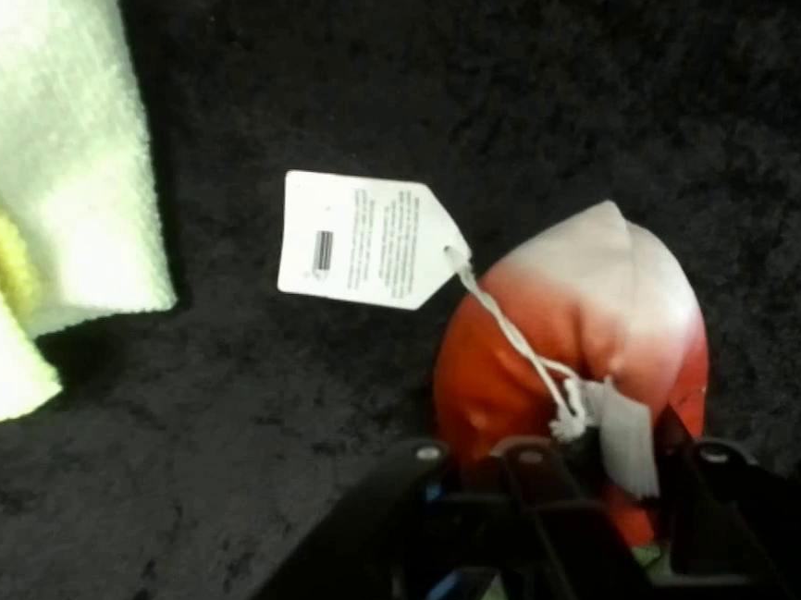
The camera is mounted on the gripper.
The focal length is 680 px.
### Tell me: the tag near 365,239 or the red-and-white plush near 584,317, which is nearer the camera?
The red-and-white plush, I think.

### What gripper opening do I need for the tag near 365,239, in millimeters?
Approximately 32 millimeters.

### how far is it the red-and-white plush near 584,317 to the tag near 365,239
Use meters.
Roughly 0.066 meters.

